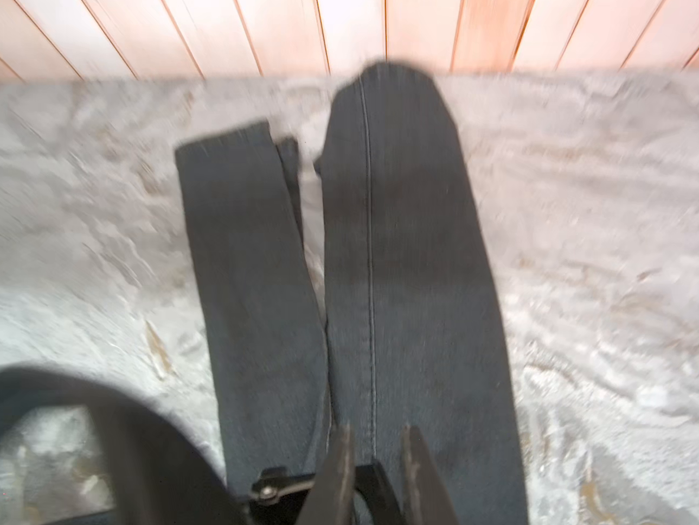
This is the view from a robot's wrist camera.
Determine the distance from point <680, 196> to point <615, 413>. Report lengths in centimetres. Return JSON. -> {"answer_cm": 19.7}
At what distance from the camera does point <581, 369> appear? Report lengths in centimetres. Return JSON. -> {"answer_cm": 27.0}
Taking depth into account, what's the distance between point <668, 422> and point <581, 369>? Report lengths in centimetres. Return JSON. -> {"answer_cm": 6.6}
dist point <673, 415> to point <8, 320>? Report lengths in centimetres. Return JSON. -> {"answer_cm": 55.1}
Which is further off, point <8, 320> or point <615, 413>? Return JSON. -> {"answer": "point <8, 320>"}
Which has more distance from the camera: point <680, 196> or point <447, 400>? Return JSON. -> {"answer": "point <680, 196>"}
